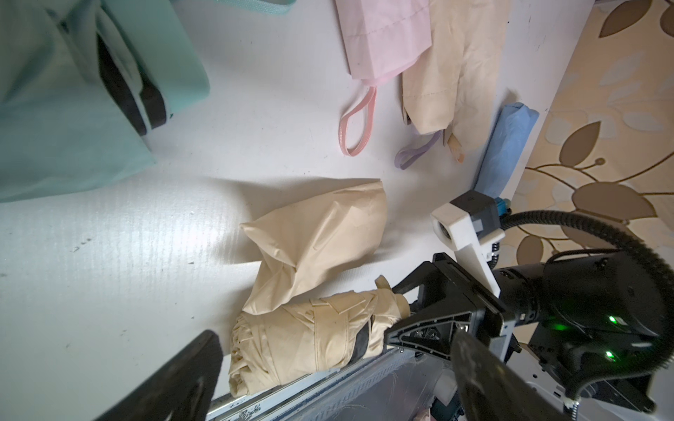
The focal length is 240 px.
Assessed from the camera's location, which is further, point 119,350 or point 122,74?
point 119,350

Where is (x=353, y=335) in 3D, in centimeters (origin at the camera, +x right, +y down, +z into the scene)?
(1.4, 9.9, 19.8)

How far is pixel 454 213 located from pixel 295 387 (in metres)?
0.264

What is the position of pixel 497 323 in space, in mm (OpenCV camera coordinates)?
(140, 92, 203)

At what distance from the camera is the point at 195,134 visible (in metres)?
0.141

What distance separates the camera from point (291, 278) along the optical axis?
0.551 ft

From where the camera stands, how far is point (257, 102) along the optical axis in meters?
0.157

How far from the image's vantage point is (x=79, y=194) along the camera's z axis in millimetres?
120

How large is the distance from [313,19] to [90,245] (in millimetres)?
188

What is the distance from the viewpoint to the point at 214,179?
156mm

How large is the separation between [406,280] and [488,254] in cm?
8.7

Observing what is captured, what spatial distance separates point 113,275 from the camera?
139 mm

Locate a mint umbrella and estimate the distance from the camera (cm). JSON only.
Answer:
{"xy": [73, 108], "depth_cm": 8.1}

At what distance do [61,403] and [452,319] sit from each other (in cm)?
28.4

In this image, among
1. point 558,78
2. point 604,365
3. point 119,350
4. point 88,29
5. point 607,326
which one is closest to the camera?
point 88,29

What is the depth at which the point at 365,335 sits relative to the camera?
205 mm

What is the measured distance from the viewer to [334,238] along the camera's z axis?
19.8 cm

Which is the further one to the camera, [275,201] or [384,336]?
[384,336]
